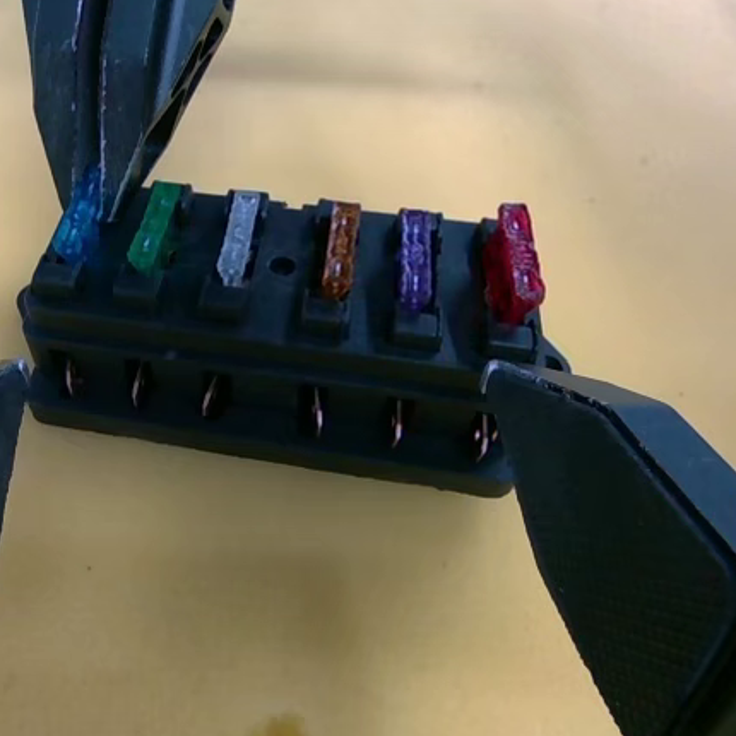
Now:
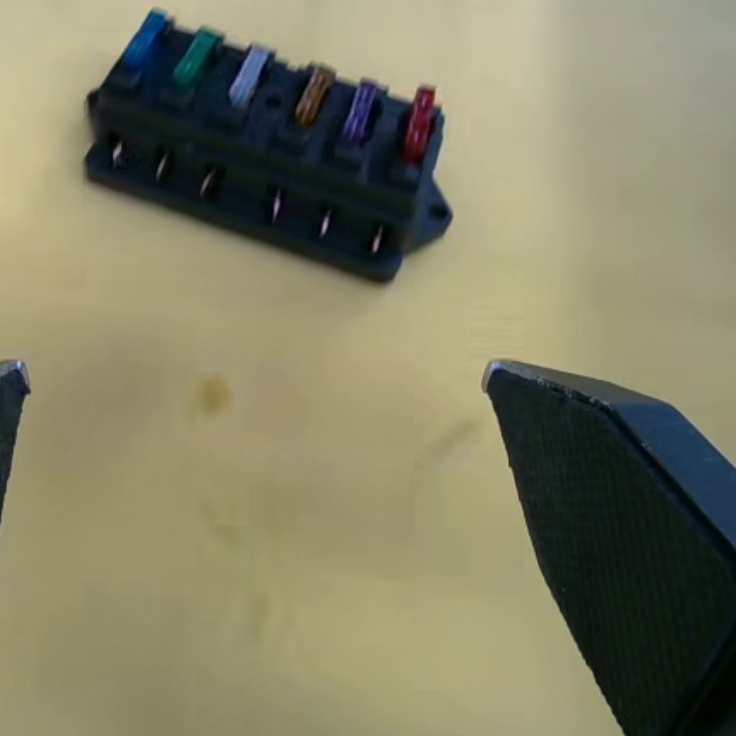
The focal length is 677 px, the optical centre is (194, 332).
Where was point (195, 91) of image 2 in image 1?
[165, 274]
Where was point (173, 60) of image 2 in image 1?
[125, 238]
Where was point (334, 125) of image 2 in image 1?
[382, 287]
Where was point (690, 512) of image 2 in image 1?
on the gripper
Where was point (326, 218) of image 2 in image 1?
[397, 421]
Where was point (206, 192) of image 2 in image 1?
[209, 411]
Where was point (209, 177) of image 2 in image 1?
[210, 391]
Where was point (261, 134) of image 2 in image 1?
[276, 320]
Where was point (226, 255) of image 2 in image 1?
[257, 493]
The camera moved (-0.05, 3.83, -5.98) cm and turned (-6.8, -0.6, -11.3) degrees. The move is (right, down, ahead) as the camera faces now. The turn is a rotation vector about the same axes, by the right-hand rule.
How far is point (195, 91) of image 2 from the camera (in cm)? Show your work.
Same point in image 1: (165, 274)
Lens distortion: small
With the camera's turn undone = (165, 274) rotated by (6.8, 0.6, 11.3) degrees = (192, 188)
Shift in y = 188 - 91 = 97 px
Pixels from centre = 188 - 332 = -144 px
Depth = (focal length * move down - pixels from centre * move ahead) / shift = (677 * 3.83 - (-144) * (-5.98)) / 97 = (2592.91 - 861.12) / 97 = 1731.79 / 97 = 17.9 cm
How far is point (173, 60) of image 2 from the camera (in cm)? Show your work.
Same point in image 1: (125, 238)
Lens distortion: small
With the camera's turn undone = (125, 238) rotated by (6.8, 0.6, 11.3) degrees = (159, 144)
Shift in y = 144 - 60 = 84 px
Pixels from centre = 144 - 332 = -188 px
Depth = (focal length * move down - pixels from centre * move ahead) / shift = (677 * 3.83 - (-188) * (-5.98)) / 84 = (2592.91 - 1124.24) / 84 = 1468.67 / 84 = 17.5 cm
